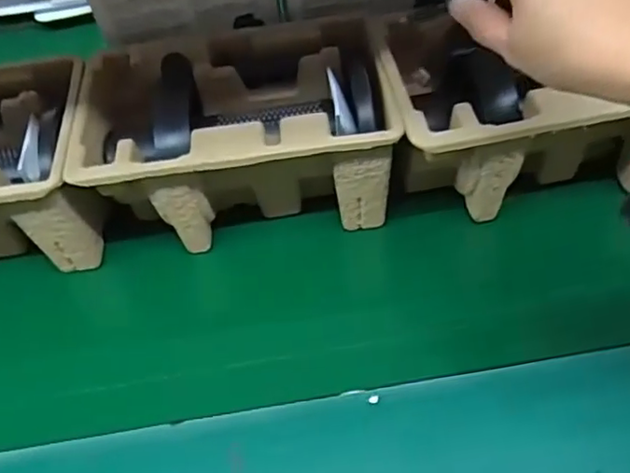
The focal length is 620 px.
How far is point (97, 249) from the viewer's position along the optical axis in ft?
1.61

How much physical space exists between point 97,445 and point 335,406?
5.87 inches

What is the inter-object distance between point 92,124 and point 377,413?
0.922 ft

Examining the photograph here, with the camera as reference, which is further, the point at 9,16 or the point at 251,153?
the point at 9,16

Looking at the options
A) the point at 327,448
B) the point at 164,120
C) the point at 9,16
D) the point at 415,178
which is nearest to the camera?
the point at 327,448

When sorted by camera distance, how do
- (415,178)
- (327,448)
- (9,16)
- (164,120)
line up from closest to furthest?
(327,448), (164,120), (415,178), (9,16)

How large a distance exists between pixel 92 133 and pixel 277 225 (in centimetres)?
15.8

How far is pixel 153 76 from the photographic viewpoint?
0.48 meters

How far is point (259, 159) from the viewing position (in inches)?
15.93

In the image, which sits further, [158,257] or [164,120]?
[158,257]

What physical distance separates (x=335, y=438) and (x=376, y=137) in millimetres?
194

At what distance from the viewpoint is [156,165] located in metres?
0.40

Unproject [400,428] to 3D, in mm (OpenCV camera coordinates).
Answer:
(54, 120, 389)

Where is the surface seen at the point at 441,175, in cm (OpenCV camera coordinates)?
(9.9, -4.7, 48.3)

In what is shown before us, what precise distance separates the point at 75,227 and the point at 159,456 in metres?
0.17

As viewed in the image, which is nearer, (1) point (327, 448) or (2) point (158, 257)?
(1) point (327, 448)

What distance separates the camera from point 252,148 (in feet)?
1.33

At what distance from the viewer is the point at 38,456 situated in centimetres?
37.6

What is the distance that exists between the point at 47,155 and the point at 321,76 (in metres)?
0.20

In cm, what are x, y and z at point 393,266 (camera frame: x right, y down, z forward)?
(6.5, 2.5, 51.4)

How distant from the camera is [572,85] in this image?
0.952 feet

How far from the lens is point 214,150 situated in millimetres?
405

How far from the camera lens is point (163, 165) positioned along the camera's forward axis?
0.40m
